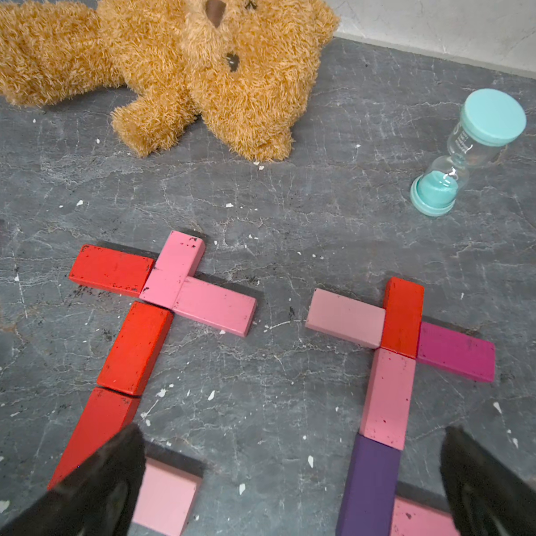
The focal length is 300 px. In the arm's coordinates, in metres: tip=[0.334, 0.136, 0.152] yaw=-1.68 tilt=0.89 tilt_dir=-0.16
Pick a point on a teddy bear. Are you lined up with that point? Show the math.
Teddy bear: pixel (219, 60)
Going straight down, the gripper lands at: (286, 425)
Offset right in the image ≈ -0.063 m
Offset up in the image ≈ 0.248 m
Image right, in the arm's axes = (cos(yaw), sin(yaw)) = (cos(-1.68), sin(-1.68)) = (-0.109, -0.994)
Image up, in the arm's axes = (-sin(yaw), cos(yaw)) = (0.994, -0.109)
Move = offset right * image right + offset up * image up = -0.063 * (-0.109, -0.994) + 0.248 * (0.994, -0.109) = (0.253, 0.036) m
New position = tip + move = (0.334, 0.136) + (0.253, 0.036) = (0.587, 0.172) m
Length of the move = sqrt(0.253^2 + 0.036^2) = 0.256 m
Lined up (within 0.02 m)? 0.256 >= 0.02, so no
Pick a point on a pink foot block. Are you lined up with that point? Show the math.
Pink foot block: pixel (341, 317)
Going straight down, the gripper lands at: (286, 425)
Offset right in the image ≈ 0.041 m
Offset up in the image ≈ 0.074 m
Image right, in the arm's axes = (cos(yaw), sin(yaw)) = (cos(-1.68), sin(-1.68)) = (-0.109, -0.994)
Image up, in the arm's axes = (-sin(yaw), cos(yaw)) = (0.994, -0.109)
Move = offset right * image right + offset up * image up = 0.041 * (-0.109, -0.994) + 0.074 * (0.994, -0.109) = (0.069, -0.049) m
New position = tip + move = (0.334, 0.136) + (0.069, -0.049) = (0.403, 0.087) m
Length of the move = sqrt(0.069^2 + (-0.049)^2) = 0.085 m
Lined up (within 0.02 m)? 0.085 >= 0.02, so no
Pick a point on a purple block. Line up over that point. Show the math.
Purple block: pixel (373, 470)
Going straight down, the gripper lands at: (286, 425)
Offset right in the image ≈ 0.059 m
Offset up in the image ≈ -0.024 m
Image right, in the arm's axes = (cos(yaw), sin(yaw)) = (cos(-1.68), sin(-1.68)) = (-0.109, -0.994)
Image up, in the arm's axes = (-sin(yaw), cos(yaw)) = (0.994, -0.109)
Move = offset right * image right + offset up * image up = 0.059 * (-0.109, -0.994) + (-0.024) * (0.994, -0.109) = (-0.030, -0.056) m
New position = tip + move = (0.334, 0.136) + (-0.030, -0.056) = (0.304, 0.080) m
Length of the move = sqrt((-0.030)^2 + (-0.056)^2) = 0.064 m
Lined up already (within 0.02 m)? 0.064 >= 0.02, so no
